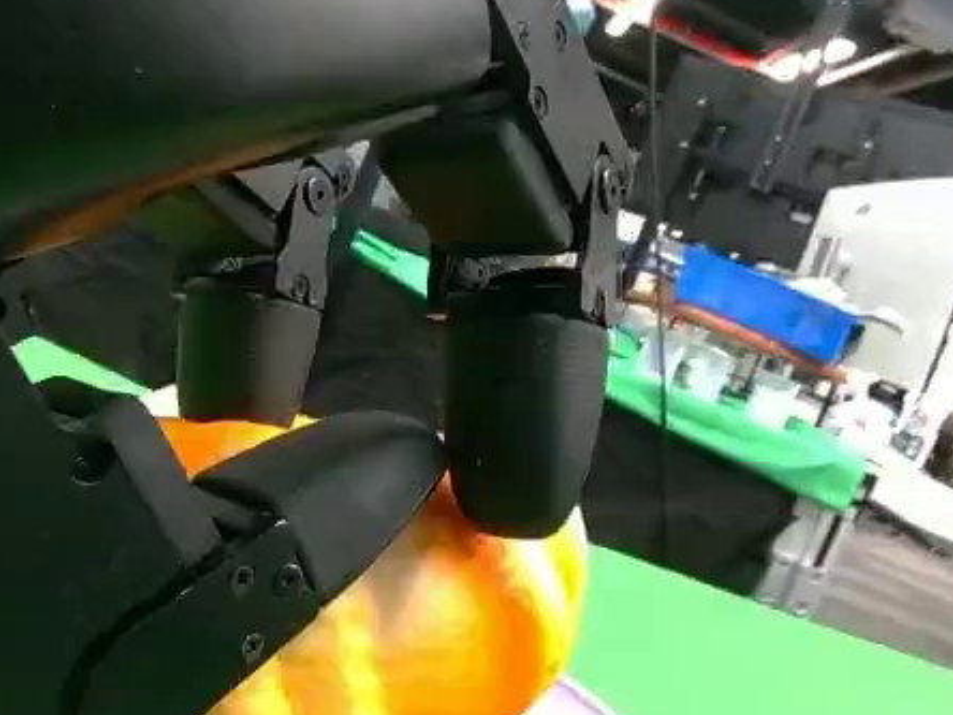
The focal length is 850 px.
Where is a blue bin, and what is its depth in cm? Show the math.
Location: (775, 301)
Edges: (679, 269), (849, 341)
Apparent size = √((849 - 679)² + (341 - 269)²) = 185 px
True size ≈ 23.8 cm
Distance = focal length × true size / apparent size = 850 × 23.8 / 185 = 109.4 cm
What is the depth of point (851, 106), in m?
2.268
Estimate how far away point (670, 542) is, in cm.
99.9
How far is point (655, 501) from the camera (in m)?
0.996
